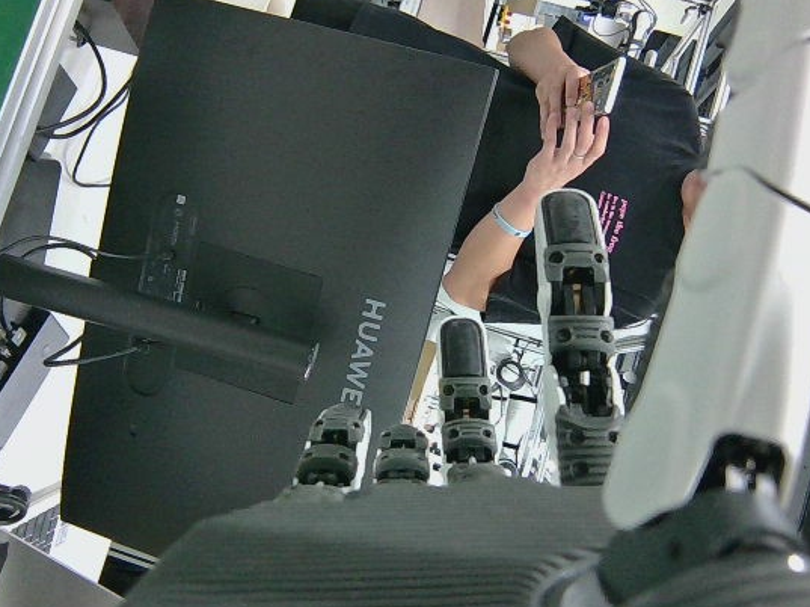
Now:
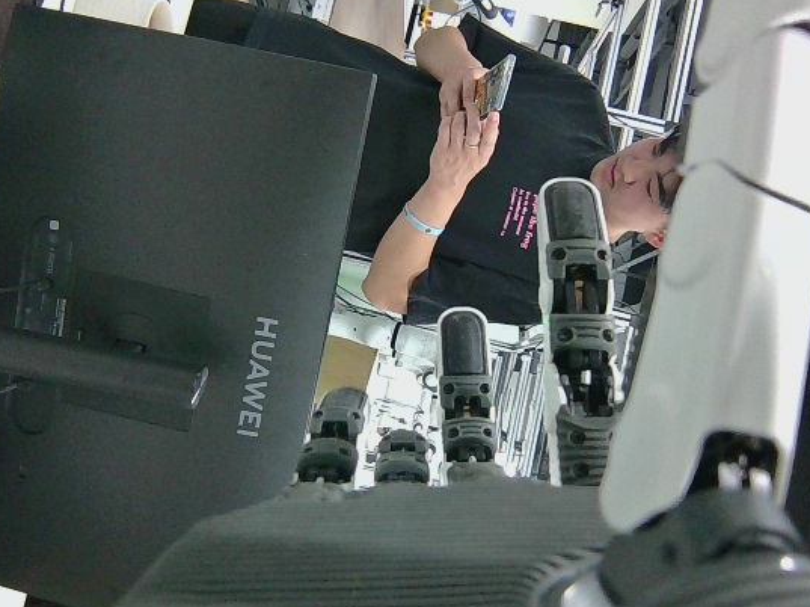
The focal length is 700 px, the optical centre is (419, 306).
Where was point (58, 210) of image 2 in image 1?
[184, 185]
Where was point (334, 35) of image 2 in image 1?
[431, 31]
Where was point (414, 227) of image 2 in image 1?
[501, 228]
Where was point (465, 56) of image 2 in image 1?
[562, 57]
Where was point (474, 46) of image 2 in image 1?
[569, 47]
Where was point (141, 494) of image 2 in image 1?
[242, 460]
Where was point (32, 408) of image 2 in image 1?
[147, 370]
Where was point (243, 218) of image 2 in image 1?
[359, 202]
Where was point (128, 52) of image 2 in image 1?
[262, 38]
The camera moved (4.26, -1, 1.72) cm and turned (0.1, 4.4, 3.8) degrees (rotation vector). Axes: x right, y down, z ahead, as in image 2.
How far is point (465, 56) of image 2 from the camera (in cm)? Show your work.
Same point in image 1: (562, 57)
Lens distortion: small
Corrected for the turn = (562, 57) rotated by (-0.1, -4.4, -3.8) degrees = (490, 54)
Disparity in x = 490 − 465 = 25 px
Pixels from centre = 490 − 419 = 71 px
Depth = (focal length × move right − pixels from centre × move ahead) / disparity = (700 × 4.26 − 71 × 1.72) / 25 = (2982 − 122.12) / 25 = 2859.88 / 25 = 114.4 cm
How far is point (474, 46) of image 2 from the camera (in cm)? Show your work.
Same point in image 1: (569, 47)
Lens distortion: small
Corrected for the turn = (569, 47) rotated by (-0.1, -4.4, -3.8) degrees = (496, 44)
Disparity in x = 496 − 474 = 22 px
Pixels from centre = 496 − 419 = 77 px
Depth = (focal length × move right − pixels from centre × move ahead) / disparity = (700 × 4.26 − 77 × 1.72) / 22 = (2982 − 132.44) / 22 = 2849.56 / 22 = 129.5 cm
